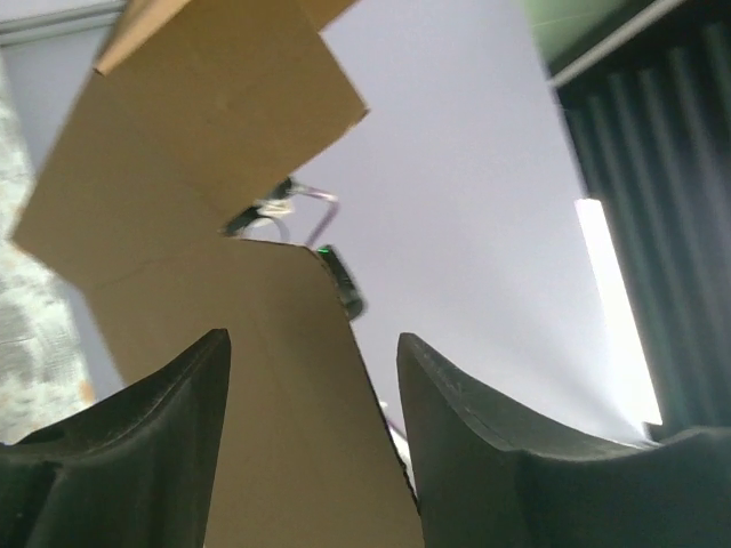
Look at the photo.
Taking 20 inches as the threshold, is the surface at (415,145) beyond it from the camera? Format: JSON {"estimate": true}
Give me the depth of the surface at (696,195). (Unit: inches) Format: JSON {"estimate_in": 68.2}
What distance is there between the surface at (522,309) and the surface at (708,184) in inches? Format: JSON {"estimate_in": 45.3}
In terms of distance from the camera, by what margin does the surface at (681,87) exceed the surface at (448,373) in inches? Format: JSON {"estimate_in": 61.5}
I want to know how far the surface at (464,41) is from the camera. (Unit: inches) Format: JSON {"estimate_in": 37.9}
